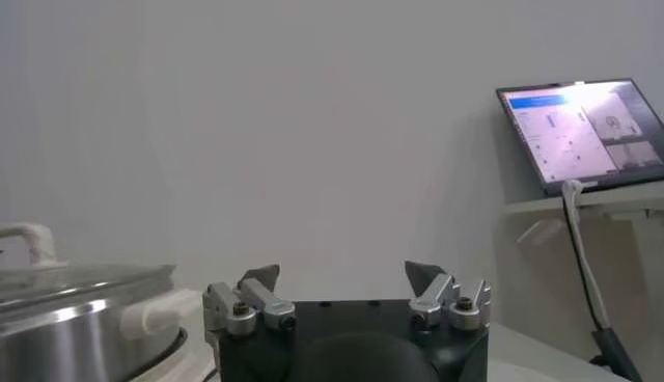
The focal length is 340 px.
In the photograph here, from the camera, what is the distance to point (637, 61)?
30.64 inches

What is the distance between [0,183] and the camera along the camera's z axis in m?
0.610

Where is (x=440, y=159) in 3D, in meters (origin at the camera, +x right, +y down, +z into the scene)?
(0.221, -0.078, 0.709)

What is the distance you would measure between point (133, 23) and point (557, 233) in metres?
0.884

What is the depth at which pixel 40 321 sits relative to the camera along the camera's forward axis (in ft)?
0.701

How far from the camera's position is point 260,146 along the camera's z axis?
67.4cm

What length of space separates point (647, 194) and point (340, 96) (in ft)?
1.668

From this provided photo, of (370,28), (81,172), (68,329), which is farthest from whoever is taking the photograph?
(370,28)

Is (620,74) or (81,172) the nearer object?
(81,172)

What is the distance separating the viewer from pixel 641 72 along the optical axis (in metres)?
0.776

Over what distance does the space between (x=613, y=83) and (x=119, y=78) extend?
3.389 ft

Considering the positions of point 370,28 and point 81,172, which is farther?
point 370,28

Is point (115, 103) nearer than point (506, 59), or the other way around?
point (115, 103)

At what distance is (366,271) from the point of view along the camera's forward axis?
0.676 m

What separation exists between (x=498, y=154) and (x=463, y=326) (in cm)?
66.0

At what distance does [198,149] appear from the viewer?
661 mm

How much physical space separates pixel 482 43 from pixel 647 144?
0.389 meters

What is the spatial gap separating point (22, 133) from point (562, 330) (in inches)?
43.23

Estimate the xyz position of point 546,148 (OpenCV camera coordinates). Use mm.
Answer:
(409, -93, 653)

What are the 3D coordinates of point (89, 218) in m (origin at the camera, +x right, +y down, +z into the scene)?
(-0.452, 0.039, 0.625)

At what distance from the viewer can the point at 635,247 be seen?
21.96 inches

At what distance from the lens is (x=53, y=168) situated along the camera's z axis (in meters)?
0.624

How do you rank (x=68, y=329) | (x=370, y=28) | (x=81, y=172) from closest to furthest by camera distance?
(x=68, y=329), (x=81, y=172), (x=370, y=28)
